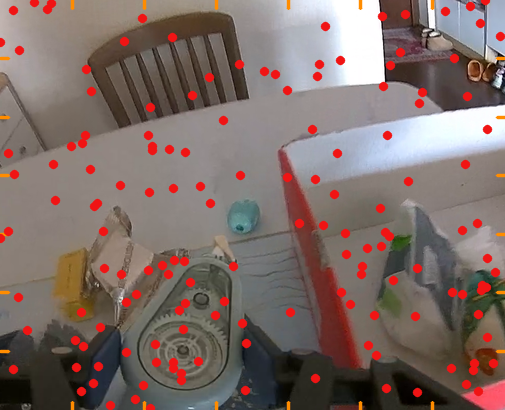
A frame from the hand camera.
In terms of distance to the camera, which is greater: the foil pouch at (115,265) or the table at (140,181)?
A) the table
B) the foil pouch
A
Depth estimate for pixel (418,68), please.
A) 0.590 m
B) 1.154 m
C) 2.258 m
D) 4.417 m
C
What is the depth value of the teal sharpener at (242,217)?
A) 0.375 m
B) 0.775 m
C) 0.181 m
A
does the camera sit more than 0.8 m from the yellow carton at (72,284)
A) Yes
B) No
B
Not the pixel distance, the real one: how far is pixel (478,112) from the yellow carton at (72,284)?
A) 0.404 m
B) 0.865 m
A
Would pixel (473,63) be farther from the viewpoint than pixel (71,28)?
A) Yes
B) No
A
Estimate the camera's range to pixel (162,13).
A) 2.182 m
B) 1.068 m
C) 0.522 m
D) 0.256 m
B
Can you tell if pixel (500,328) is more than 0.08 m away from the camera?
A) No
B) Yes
B
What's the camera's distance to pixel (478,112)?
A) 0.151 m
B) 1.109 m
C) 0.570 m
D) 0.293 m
D
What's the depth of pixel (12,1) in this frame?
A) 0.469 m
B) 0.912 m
B
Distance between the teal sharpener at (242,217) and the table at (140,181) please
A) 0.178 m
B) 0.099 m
A
